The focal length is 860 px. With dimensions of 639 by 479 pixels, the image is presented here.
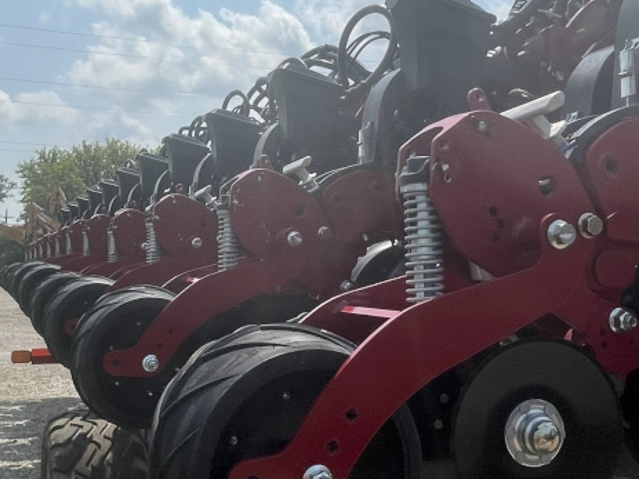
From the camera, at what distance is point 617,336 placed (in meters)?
2.55

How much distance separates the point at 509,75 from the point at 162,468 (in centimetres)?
361

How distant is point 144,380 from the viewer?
428 cm

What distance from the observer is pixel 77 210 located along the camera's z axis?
670 inches

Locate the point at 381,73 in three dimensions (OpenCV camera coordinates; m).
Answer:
(0.42, -1.14, 5.94)

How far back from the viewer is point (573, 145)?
2585 mm

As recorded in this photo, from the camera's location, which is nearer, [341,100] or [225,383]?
[225,383]

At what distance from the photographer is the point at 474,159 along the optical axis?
239 cm

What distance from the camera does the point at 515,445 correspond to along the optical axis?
222cm

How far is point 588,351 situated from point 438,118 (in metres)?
2.62

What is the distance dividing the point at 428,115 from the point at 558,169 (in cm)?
237

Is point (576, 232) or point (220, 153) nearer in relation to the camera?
point (576, 232)

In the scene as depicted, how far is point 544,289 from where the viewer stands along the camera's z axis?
238 centimetres

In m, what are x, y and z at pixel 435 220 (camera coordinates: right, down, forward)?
(0.32, -0.06, 2.46)

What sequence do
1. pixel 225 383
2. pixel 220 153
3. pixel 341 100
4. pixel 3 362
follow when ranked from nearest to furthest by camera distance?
pixel 225 383 < pixel 341 100 < pixel 220 153 < pixel 3 362

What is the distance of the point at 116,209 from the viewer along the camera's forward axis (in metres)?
13.2

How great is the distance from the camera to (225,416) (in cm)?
197

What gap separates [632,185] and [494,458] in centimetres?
90

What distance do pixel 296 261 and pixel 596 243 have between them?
6.43 ft

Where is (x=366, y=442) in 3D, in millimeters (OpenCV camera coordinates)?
(109, 482, 2074)

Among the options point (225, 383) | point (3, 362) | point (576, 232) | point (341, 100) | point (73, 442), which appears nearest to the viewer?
point (225, 383)

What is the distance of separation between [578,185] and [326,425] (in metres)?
1.02

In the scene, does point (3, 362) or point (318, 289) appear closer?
point (318, 289)
